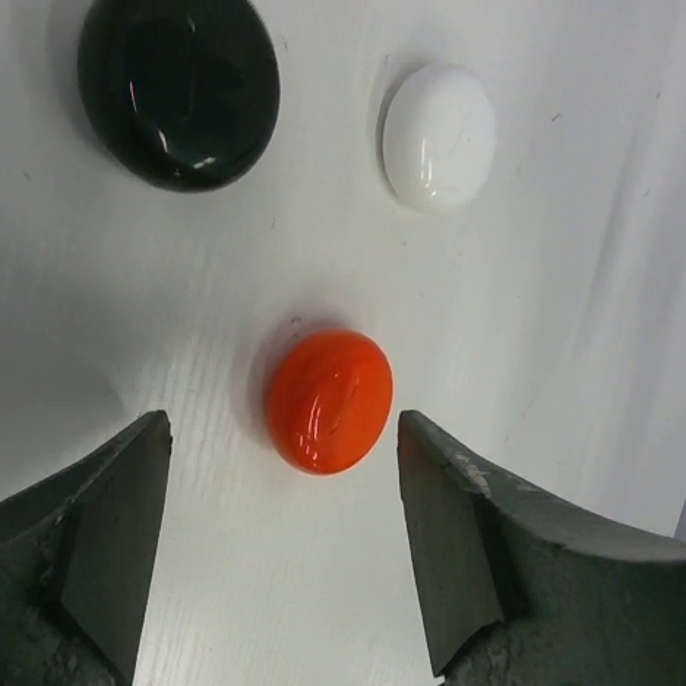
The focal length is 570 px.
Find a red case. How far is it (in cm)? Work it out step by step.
Position in the image: (326, 400)
Opposite edges: (277, 451), (381, 348)
Apparent size = sqrt((381 - 277)^2 + (451 - 348)^2) = 146 px
True size: about 4.8 cm
Depth = focal length * true size / apparent size = 570 * 4.8 / 146 = 18.7 cm
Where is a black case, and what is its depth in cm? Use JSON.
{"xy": [177, 88], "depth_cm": 12.4}
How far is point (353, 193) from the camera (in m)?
0.190
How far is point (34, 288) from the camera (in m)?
0.130
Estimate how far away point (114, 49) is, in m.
0.116
